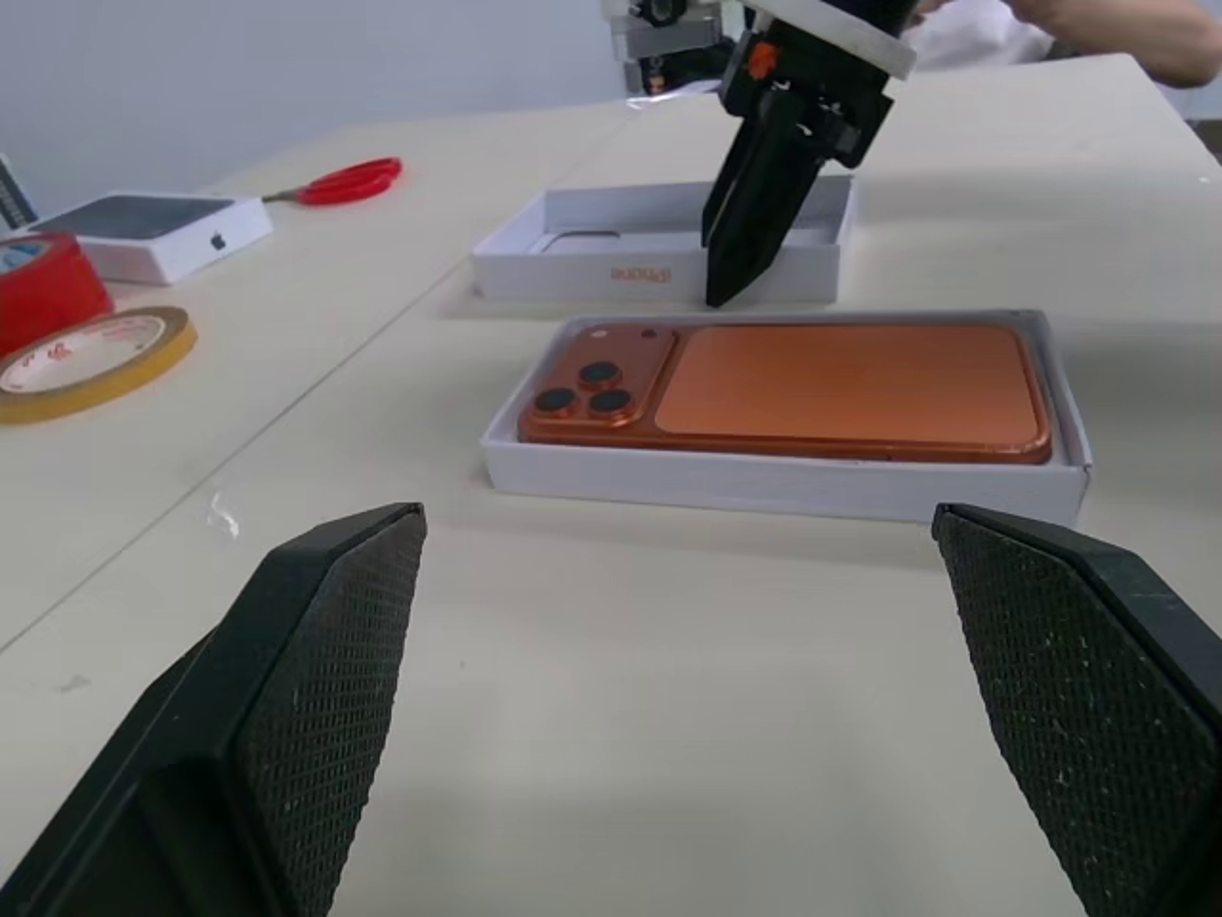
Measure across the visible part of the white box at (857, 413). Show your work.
Physical size ≈ 17.3 cm
Edges: (499, 409), (1080, 416)
Size in the image = sqrt((1080 - 499)^2 + (416 - 409)^2) = 581 px
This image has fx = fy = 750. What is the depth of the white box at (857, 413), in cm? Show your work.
Depth = focal length * physical size / size in the image = 750 * 17.3 / 581 = 22.3 cm
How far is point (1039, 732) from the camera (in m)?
0.078
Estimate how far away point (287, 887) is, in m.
0.062
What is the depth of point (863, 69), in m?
0.261
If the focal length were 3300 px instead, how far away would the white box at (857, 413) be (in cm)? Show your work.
Depth = focal length * physical size / size in the image = 3300 * 17.3 / 581 = 98.3 cm
